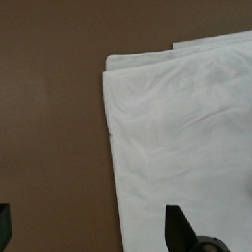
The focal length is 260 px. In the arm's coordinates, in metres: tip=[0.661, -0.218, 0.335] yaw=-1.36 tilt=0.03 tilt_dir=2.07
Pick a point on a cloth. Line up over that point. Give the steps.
Cloth: pixel (211, 133)
Spot straight below the gripper: (104, 138)
Gap right in the image ≈ 0.200 m
Gap up in the image ≈ 0.007 m
Image right, in the arm's axes = (cos(yaw), sin(yaw)) = (cos(-1.36), sin(-1.36)) = (0.209, -0.978)
Image up, in the arm's axes = (-sin(yaw), cos(yaw)) = (0.978, 0.209)
Move = gap right · image right + gap up · image up = 0.200 · (0.209, -0.978) + 0.007 · (0.978, 0.209) = (0.049, -0.194) m
Goal = tip + move = (0.661, -0.218) + (0.049, -0.194) = (0.710, -0.412) m
Length of the move = √(0.049² + (-0.194)²) = 0.200 m
Lined up before the move (within 0.02 m)? 0.200 ≥ 0.02, so no
